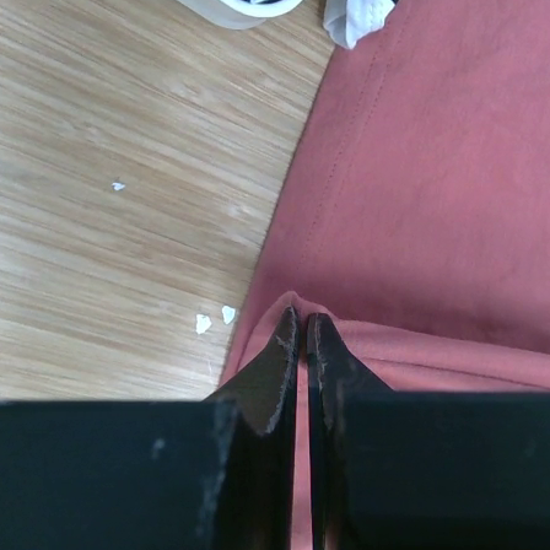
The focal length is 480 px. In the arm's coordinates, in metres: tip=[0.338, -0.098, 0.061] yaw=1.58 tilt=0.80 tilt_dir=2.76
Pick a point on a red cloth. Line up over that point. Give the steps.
Red cloth: pixel (495, 200)
Where the gripper would land: (265, 292)
Error right in the picture ≈ 0.109 m
Error up in the picture ≈ 0.035 m
Picture right, in the arm's axes = (cos(yaw), sin(yaw)) = (cos(1.58), sin(1.58)) = (-0.009, 1.000)
Picture up, in the arm's axes = (-sin(yaw), cos(yaw)) = (-1.000, -0.009)
Move = error right × picture right + error up × picture up = 0.109 × (-0.009, 1.000) + 0.035 × (-1.000, -0.009) = (-0.036, 0.109) m
Target = tip + move = (0.338, -0.098) + (-0.036, 0.109) = (0.302, 0.011) m
Length of the move = √((-0.036)² + 0.109²) = 0.115 m
Already lined up (within 0.02 m)? 0.115 ≥ 0.02, so no
